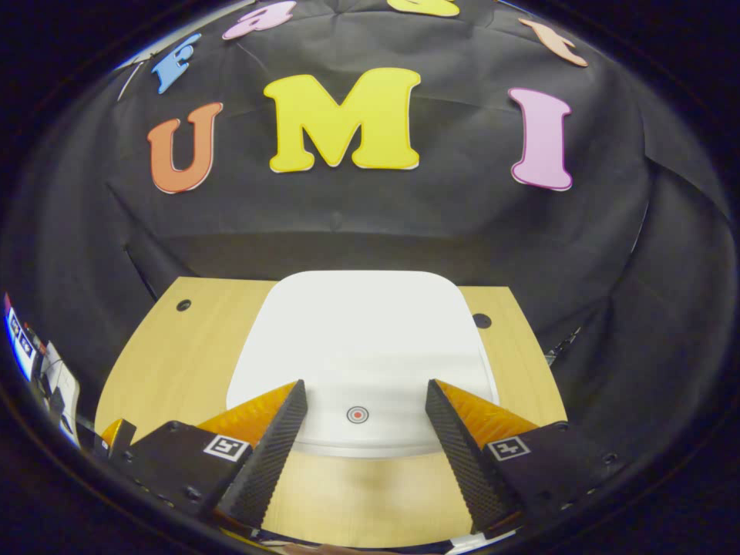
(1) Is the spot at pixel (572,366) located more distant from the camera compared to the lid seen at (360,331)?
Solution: yes
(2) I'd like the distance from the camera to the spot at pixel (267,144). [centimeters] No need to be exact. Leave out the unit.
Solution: 46
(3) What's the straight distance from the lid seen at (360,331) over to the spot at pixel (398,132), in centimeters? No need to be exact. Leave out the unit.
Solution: 46
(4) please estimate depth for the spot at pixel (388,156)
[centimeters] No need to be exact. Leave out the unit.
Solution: 47
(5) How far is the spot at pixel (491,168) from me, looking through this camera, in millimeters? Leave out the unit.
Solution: 442
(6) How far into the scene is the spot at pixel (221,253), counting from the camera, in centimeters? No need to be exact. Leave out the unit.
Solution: 65
